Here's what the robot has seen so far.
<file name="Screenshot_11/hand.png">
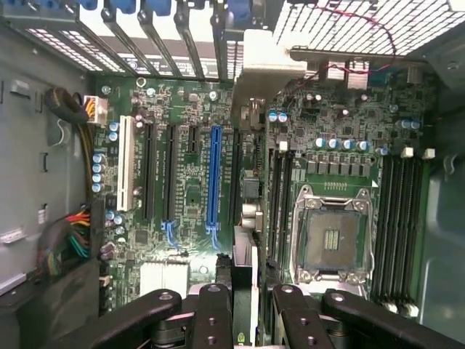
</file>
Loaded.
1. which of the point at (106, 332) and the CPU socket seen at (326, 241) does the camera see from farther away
the CPU socket seen at (326, 241)
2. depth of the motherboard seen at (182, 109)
26.8 centimetres
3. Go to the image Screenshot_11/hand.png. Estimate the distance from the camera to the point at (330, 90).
26.7 centimetres
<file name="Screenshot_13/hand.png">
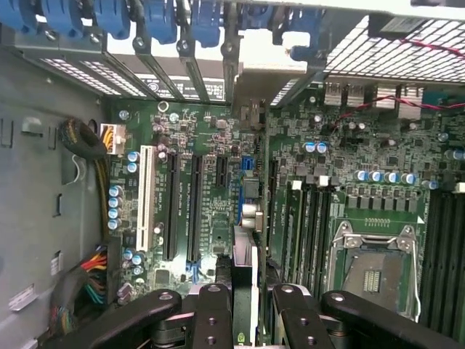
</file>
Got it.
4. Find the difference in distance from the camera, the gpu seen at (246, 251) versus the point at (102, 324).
5.5 centimetres
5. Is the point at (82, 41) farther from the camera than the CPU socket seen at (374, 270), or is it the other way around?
the CPU socket seen at (374, 270)
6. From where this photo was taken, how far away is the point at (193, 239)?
24.2 centimetres
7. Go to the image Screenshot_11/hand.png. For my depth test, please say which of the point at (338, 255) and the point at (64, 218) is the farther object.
the point at (338, 255)
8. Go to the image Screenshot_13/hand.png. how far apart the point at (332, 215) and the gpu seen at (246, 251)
13.4 centimetres
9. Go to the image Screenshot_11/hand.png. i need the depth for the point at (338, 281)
27.2 centimetres
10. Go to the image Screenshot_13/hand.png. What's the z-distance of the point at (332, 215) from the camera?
24.5 centimetres
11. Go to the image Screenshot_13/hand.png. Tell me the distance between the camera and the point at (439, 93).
22.5 centimetres
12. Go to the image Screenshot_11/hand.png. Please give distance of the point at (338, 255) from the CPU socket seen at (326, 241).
1.9 centimetres
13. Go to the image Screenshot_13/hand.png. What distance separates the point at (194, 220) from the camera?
23.9 centimetres
